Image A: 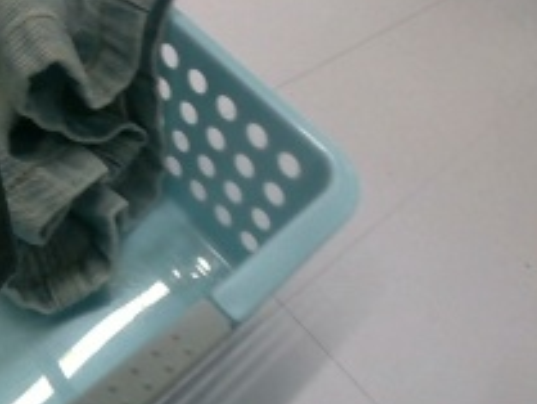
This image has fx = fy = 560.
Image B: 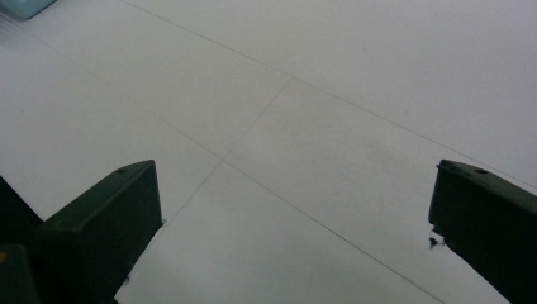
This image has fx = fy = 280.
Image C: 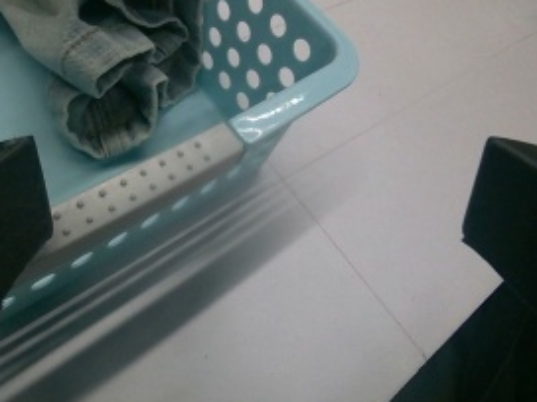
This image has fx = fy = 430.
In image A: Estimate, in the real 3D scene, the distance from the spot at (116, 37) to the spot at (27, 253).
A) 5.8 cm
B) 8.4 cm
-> B) 8.4 cm
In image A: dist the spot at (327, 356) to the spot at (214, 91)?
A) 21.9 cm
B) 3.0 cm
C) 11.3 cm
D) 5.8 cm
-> C) 11.3 cm
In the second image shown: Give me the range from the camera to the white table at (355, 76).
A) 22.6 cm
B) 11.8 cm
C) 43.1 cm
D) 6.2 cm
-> A) 22.6 cm
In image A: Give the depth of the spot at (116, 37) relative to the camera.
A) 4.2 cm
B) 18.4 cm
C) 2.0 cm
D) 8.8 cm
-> B) 18.4 cm
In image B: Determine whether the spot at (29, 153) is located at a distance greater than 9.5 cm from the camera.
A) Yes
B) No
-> A) Yes
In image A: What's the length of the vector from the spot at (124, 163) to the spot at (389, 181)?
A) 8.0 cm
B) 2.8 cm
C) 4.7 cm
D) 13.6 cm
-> D) 13.6 cm
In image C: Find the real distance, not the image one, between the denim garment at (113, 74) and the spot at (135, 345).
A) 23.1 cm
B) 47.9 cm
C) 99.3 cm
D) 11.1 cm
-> D) 11.1 cm
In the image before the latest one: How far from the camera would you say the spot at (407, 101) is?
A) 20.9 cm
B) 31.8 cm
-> A) 20.9 cm
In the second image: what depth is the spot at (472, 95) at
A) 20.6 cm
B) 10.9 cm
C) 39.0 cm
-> A) 20.6 cm
